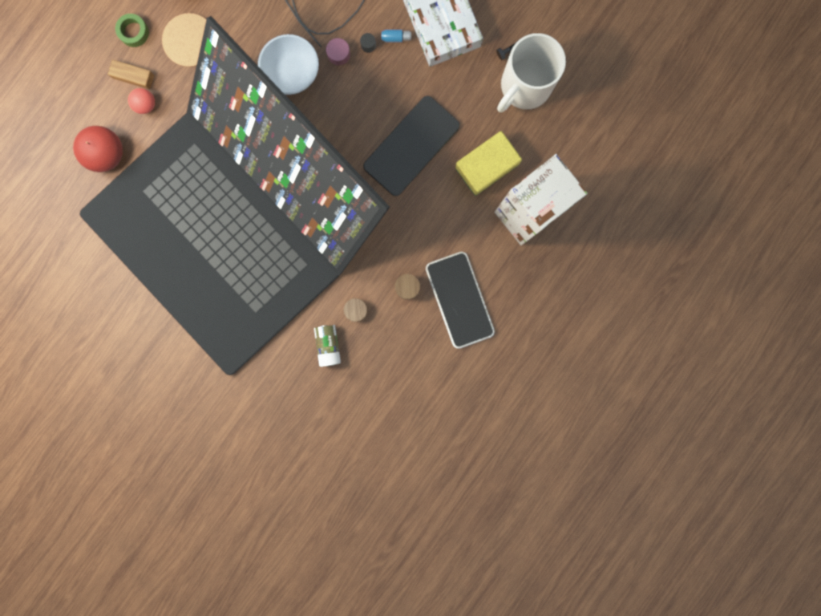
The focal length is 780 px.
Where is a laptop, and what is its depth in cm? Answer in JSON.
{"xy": [236, 208], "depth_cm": 123.4}
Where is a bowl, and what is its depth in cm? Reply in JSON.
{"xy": [289, 62], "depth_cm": 124.9}
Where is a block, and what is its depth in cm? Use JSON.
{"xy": [131, 74], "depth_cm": 123.1}
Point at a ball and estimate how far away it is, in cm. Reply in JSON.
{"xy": [141, 100], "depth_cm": 121.3}
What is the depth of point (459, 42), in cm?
121.7
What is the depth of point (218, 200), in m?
1.234
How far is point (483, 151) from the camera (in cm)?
120.9
